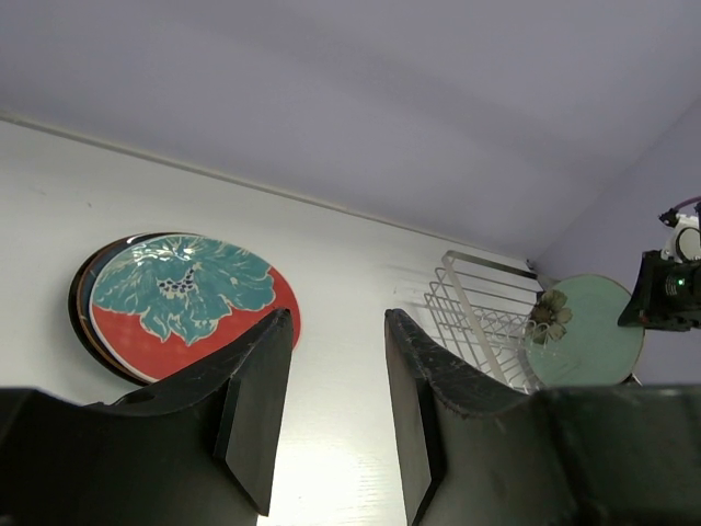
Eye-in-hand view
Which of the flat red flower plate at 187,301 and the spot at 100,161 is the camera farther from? The spot at 100,161
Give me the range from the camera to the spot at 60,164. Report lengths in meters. 0.566 meters
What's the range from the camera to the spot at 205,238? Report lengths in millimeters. 527 millimeters
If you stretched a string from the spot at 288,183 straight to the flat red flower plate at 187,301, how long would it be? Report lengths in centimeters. 39.0 centimeters
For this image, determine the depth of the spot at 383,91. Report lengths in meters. 0.716 meters
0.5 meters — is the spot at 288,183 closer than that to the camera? No
